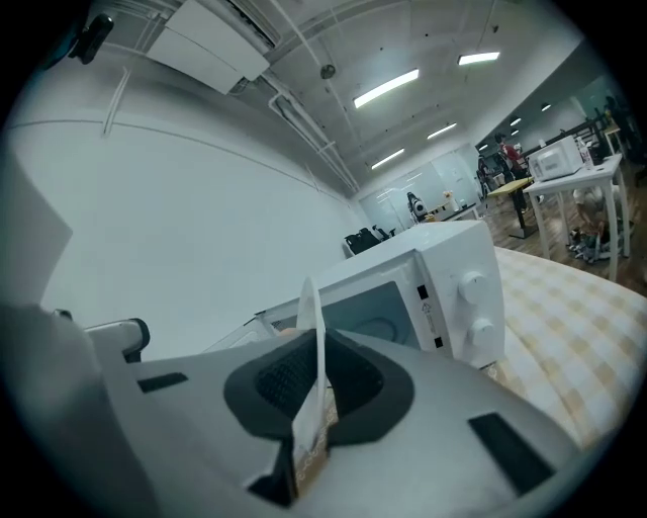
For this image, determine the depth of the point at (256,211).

97.1 centimeters

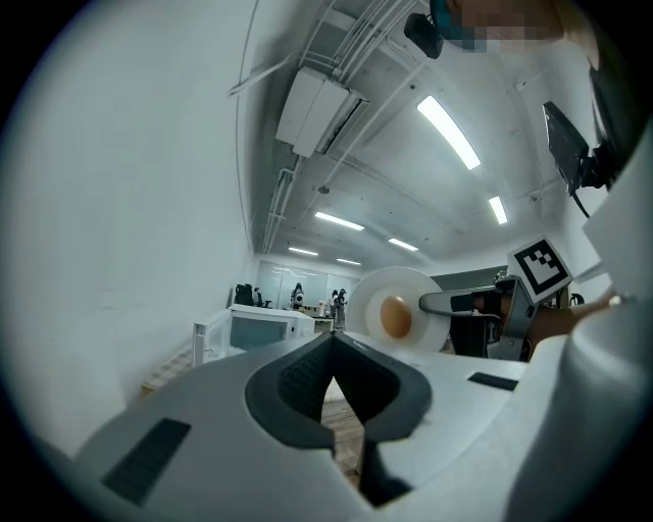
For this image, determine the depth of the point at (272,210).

287.8 centimeters

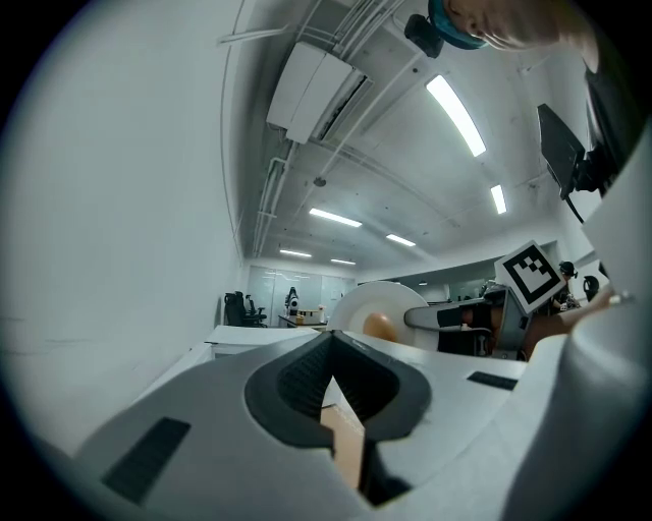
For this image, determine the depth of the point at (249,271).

505.8 centimeters

